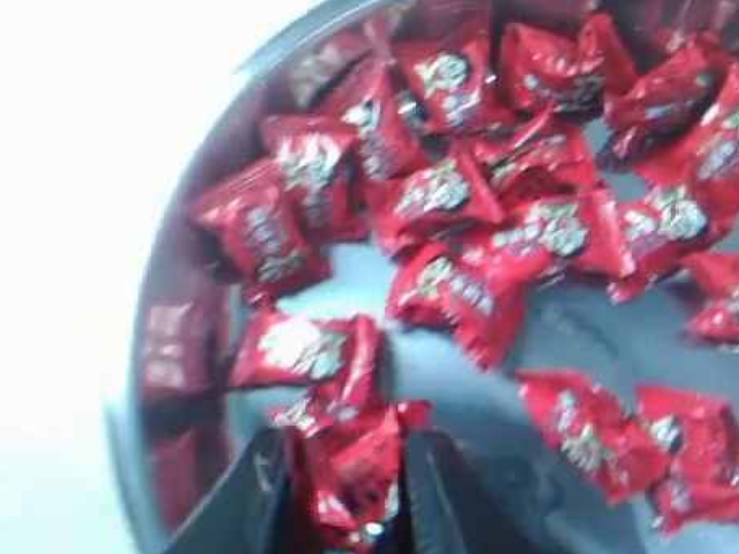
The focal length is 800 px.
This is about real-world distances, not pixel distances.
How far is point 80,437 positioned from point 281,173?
0.358ft

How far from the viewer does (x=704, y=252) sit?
21.5cm

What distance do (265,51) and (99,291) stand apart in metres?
0.099

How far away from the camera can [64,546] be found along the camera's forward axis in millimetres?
250

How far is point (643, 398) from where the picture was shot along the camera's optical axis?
0.735ft

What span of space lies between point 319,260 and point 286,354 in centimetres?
3.1

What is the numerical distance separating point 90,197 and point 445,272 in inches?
5.05

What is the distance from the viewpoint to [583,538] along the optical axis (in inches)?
8.71

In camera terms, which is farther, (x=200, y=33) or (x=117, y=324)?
(x=200, y=33)

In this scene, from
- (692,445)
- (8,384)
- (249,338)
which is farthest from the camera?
(8,384)

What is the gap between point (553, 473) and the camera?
0.741 feet

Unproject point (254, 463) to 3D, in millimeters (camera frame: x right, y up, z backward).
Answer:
(-15, -24, -102)

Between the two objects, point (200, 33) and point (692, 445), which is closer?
point (692, 445)

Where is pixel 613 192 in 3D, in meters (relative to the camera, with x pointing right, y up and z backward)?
(0.069, 0.024, -0.230)

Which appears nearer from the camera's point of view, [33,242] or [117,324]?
[117,324]

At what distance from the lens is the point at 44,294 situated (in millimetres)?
268

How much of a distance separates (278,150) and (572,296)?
3.76 inches

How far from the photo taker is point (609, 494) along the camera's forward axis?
21.8 cm

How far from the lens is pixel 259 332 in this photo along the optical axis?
0.233 meters

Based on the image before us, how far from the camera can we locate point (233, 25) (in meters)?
0.274

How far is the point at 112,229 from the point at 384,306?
0.319ft

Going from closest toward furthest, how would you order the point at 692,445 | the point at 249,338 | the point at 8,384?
1. the point at 692,445
2. the point at 249,338
3. the point at 8,384

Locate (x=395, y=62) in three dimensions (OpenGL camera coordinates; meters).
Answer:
(0.008, 0.063, -0.235)
